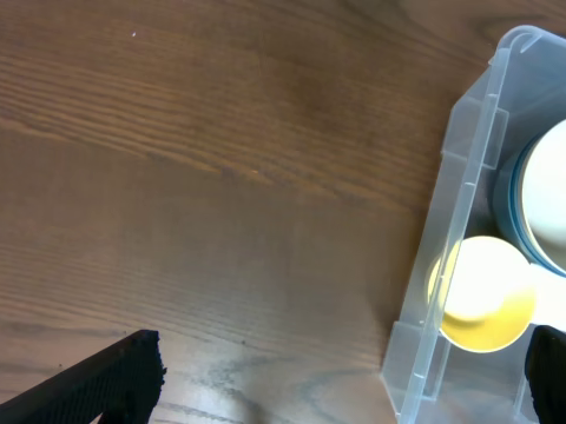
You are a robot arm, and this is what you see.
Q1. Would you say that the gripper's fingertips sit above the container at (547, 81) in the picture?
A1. no

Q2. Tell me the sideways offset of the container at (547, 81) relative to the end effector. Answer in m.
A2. 0.218 right

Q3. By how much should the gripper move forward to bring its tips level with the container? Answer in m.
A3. 0.338

